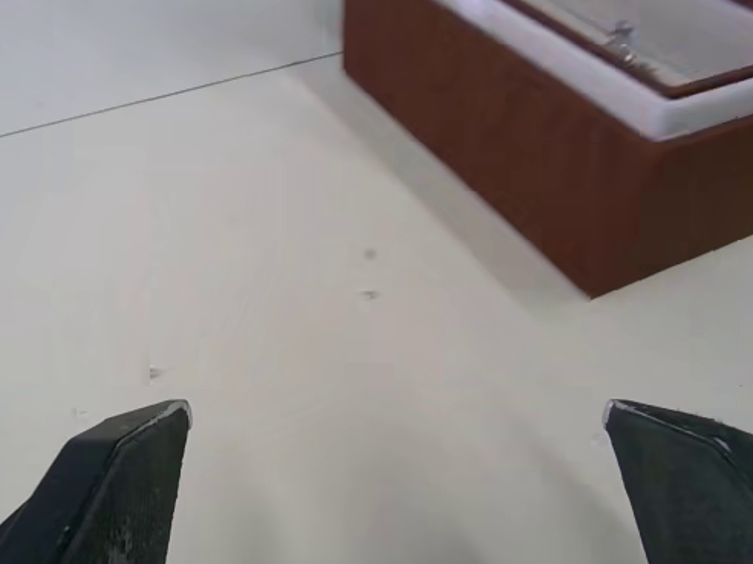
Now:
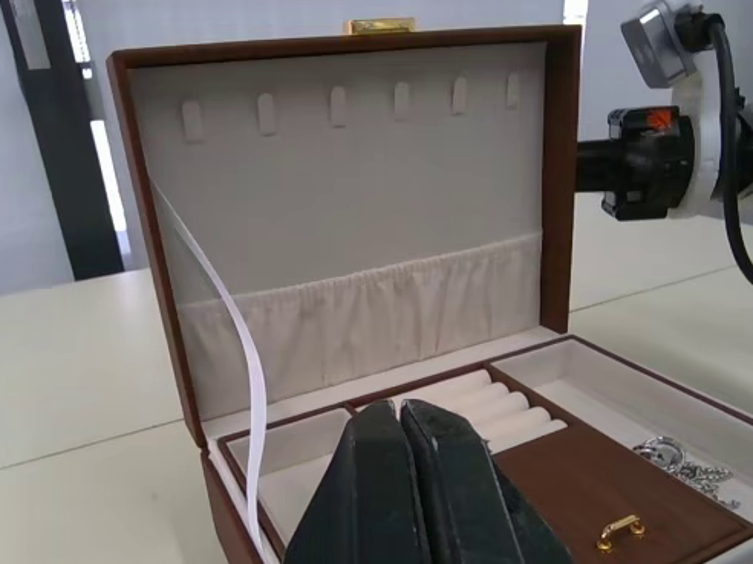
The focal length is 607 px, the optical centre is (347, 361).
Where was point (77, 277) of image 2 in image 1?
out of view
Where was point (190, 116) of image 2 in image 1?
out of view
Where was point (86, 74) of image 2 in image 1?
out of view
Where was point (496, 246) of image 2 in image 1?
out of view
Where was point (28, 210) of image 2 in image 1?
out of view
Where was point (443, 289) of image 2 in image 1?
out of view
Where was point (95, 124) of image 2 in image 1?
out of view
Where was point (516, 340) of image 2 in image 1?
out of view
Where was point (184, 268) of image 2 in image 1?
out of view
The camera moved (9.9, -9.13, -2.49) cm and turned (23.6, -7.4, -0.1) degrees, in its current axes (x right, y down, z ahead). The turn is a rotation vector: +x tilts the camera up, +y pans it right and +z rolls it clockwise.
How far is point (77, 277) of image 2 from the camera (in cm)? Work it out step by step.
Match in image 1: out of view, so can't triangulate
Depth by eye ≈ 81.9 cm
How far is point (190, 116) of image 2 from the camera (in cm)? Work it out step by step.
Match in image 1: out of view, so can't triangulate
Depth by eye ≈ 29.0 cm
